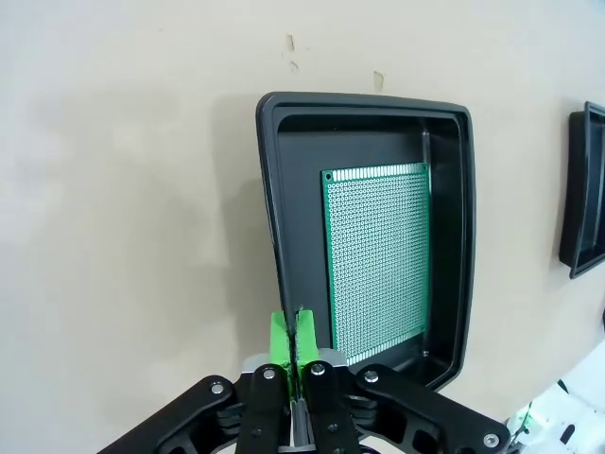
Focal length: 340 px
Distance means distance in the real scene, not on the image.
Measured point to point, the spot at pixel (198, 371) and the spot at pixel (43, 184) are 14.4 cm apart.
Measured point to point, the spot at pixel (126, 275) and the spot at pixel (517, 357) are 40.3 cm apart.
Measured point to point, the spot at pixel (183, 413) and the spot at pixel (405, 386) are 6.5 cm apart.
Between the spot at pixel (448, 18) and the spot at pixel (183, 413), the object deeper in the scene is the spot at pixel (448, 18).
Along the camera's viewing axis, the spot at pixel (43, 184) is 14.3 cm out.
